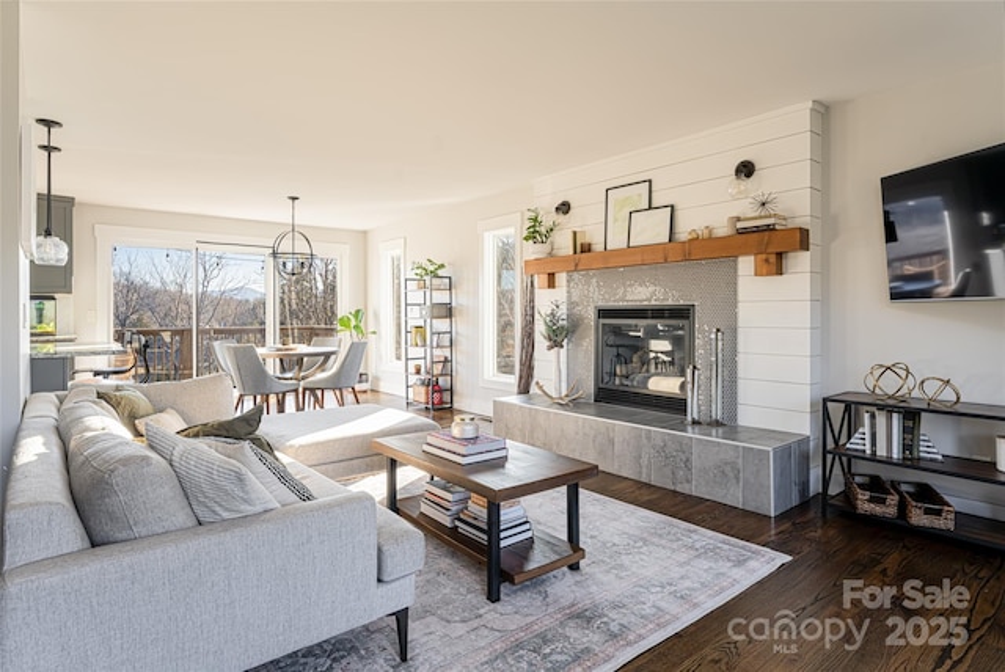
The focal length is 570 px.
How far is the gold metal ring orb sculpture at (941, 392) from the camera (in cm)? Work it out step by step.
Opposite edges: (916, 388), (961, 393)
Physical size ≈ 24.8 cm
Size in the image = √((961 - 916)² + (393 - 388)²) = 45 px
Distance from the camera = focal length × physical size / size in the image = 570 × 24.8 / 45 = 314.1 cm
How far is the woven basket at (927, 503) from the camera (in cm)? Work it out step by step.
Opposite edges: (893, 481), (953, 530)
Physical size ≈ 39.7 cm
Size in the image = √((953 - 893)² + (530 - 481)²) = 77 px
Distance from the camera = focal length × physical size / size in the image = 570 × 39.7 / 77 = 293.9 cm
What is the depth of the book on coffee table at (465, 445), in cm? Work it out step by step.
Opposite edges: (425, 440), (506, 447)
Physical size ≈ 37.9 cm
Size in the image = √((506 - 425)² + (447 - 440)²) = 81 px
Distance from the camera = focal length × physical size / size in the image = 570 × 37.9 / 81 = 266.7 cm
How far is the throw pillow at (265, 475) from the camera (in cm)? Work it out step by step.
Opposite edges: (203, 440), (313, 498)
Physical size ≈ 42.7 cm
Size in the image = √((313 - 203)² + (498 - 440)²) = 124 px
Distance from the camera = focal length × physical size / size in the image = 570 × 42.7 / 124 = 196.3 cm
